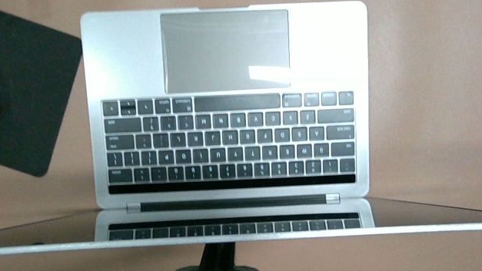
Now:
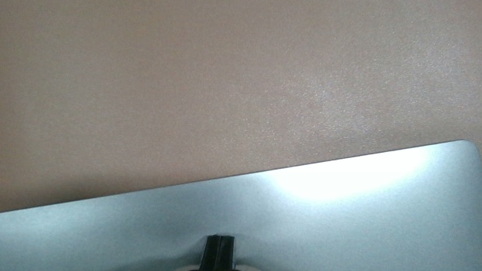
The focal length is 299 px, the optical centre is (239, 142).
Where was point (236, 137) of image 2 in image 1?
out of view
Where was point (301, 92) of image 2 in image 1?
out of view
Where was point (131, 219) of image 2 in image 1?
[176, 23]
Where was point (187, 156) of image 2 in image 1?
out of view
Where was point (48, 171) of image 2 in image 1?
out of view
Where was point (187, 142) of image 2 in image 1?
out of view
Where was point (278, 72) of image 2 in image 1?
out of view
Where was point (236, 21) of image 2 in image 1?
out of view
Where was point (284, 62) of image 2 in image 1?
out of view
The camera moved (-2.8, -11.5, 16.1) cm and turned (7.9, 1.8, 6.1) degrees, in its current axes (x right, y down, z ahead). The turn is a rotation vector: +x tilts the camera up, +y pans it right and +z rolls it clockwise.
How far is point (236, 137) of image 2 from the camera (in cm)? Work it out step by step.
Match in image 1: out of view, so can't triangulate
Estimated depth ≈ 17.5 cm
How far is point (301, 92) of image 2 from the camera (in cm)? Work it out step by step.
Match in image 1: out of view, so can't triangulate
Estimated depth ≈ 17.8 cm
